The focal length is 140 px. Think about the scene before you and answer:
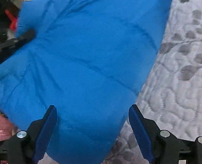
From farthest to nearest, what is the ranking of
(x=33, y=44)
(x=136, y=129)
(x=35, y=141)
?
(x=33, y=44)
(x=136, y=129)
(x=35, y=141)

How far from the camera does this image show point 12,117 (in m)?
0.138

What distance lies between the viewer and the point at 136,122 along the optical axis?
99 millimetres

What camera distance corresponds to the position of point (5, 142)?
0.222 ft

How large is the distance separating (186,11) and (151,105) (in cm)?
19.7

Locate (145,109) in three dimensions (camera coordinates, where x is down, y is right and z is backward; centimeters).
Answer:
(4.1, 6.6, -19.3)

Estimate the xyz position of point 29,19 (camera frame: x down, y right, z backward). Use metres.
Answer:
(-0.100, -0.115, -0.182)

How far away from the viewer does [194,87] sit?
0.527ft

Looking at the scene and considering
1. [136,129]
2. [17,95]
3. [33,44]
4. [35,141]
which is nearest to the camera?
[35,141]

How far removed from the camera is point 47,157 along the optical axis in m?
0.257

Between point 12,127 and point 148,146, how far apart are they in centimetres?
28.6

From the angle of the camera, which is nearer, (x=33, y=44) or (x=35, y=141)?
(x=35, y=141)

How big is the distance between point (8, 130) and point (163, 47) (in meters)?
0.351

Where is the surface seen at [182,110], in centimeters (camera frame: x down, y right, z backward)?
(4.1, 11.1, -16.0)

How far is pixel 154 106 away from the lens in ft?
0.614

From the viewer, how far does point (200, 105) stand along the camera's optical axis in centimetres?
14.7

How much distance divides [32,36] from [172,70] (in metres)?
0.222

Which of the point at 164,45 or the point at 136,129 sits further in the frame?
the point at 164,45

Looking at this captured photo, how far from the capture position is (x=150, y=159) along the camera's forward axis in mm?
69

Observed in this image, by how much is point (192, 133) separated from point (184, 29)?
0.560 ft

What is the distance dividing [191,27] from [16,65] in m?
0.288

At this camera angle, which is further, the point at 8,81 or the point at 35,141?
the point at 8,81

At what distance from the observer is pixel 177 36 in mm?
203
